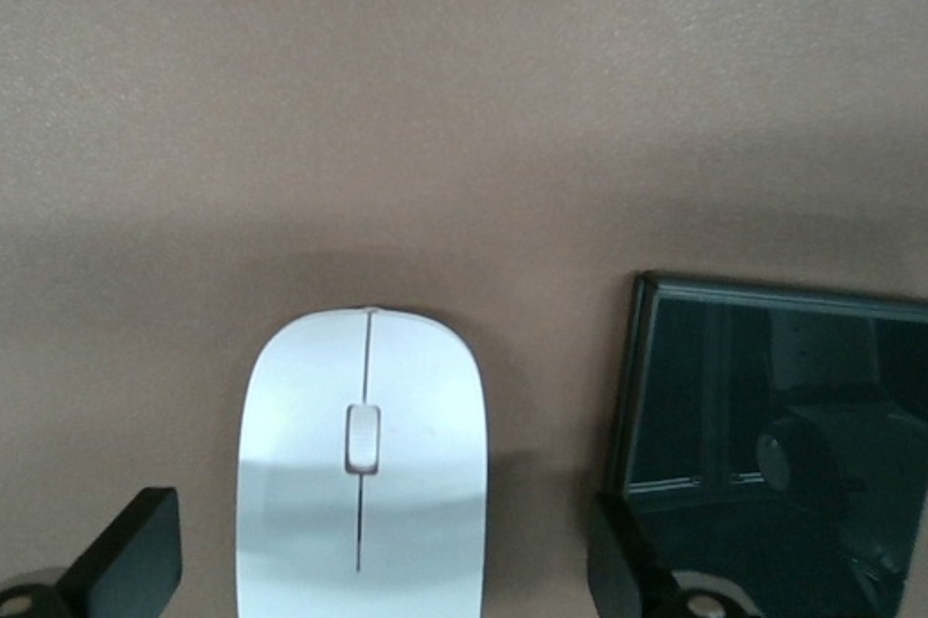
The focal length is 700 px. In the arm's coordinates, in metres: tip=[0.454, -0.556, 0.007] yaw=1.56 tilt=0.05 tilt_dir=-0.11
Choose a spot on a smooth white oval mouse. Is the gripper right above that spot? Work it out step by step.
Smooth white oval mouse: at (364, 502)
Going straight down, the gripper lands at: (384, 533)
Gap right in the image ≈ -0.003 m
Gap up in the image ≈ 0.013 m
Image right, in the arm's axes = (cos(yaw), sin(yaw)) = (cos(1.56), sin(1.56)) = (0.011, 1.000)
Image up, in the arm's axes = (-sin(yaw), cos(yaw)) = (-1.000, 0.011)
Move = gap right × image right + gap up × image up = -0.003 × (0.011, 1.000) + 0.013 × (-1.000, 0.011) = (-0.013, -0.003) m
Target = tip + move = (0.454, -0.556) + (-0.013, -0.003) = (0.441, -0.559) m
Length of the move = √((-0.013)² + (-0.003)²) = 0.013 m
Lined up (within 0.02 m)? 0.013 < 0.02, so yes
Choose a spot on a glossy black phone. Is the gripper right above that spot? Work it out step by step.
Glossy black phone: at (783, 414)
Going straight down, the gripper lands at: (384, 533)
Gap right in the image ≈ 0.092 m
Gap up in the image ≈ 0.028 m
Image right, in the arm's axes = (cos(yaw), sin(yaw)) = (cos(1.56), sin(1.56)) = (0.011, 1.000)
Image up, in the arm's axes = (-sin(yaw), cos(yaw)) = (-1.000, 0.011)
Move = gap right × image right + gap up × image up = 0.092 × (0.011, 1.000) + 0.028 × (-1.000, 0.011) = (-0.027, 0.092) m
Target = tip + move = (0.454, -0.556) + (-0.027, 0.092) = (0.427, -0.464) m
Length of the move = √((-0.027)² + 0.092²) = 0.096 m
Lined up (within 0.02 m)? 0.096 ≥ 0.02, so no
